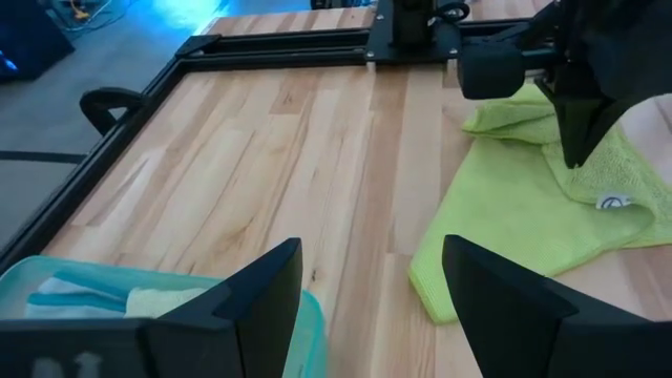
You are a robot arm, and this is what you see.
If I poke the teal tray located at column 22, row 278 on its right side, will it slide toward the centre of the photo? no
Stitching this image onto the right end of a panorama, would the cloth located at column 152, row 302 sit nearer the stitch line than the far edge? yes
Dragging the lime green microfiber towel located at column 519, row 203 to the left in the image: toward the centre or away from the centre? toward the centre
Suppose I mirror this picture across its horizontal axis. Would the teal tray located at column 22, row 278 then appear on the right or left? left
